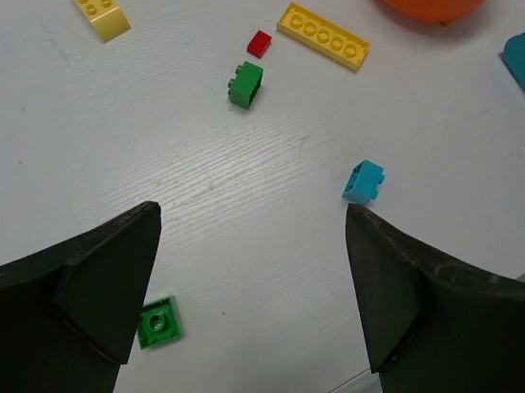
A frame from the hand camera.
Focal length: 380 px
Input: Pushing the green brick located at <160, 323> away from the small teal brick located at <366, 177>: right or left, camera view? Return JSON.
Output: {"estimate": "left"}
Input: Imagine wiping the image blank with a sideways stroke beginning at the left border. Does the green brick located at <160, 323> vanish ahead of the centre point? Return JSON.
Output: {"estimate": "yes"}
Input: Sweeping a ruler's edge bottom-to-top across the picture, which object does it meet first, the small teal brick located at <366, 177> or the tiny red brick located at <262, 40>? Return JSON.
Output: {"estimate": "the small teal brick"}
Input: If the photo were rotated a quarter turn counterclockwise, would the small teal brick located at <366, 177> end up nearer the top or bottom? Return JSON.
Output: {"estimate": "top"}
